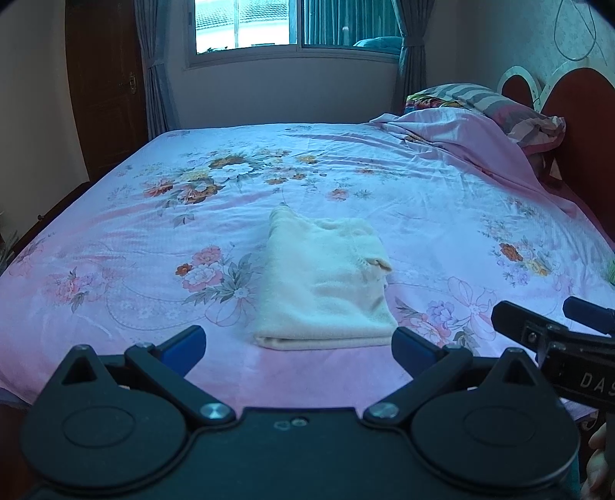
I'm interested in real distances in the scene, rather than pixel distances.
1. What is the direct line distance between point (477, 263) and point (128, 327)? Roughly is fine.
Measured in 3D, the distance from point (477, 263) to point (128, 327) is 60 centimetres.
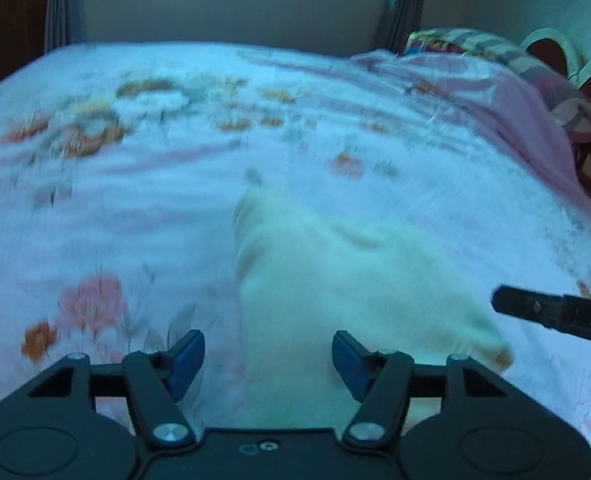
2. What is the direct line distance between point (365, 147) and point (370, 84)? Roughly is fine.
Measured in 3D, the distance from point (365, 147) to point (370, 84) is 45 centimetres.
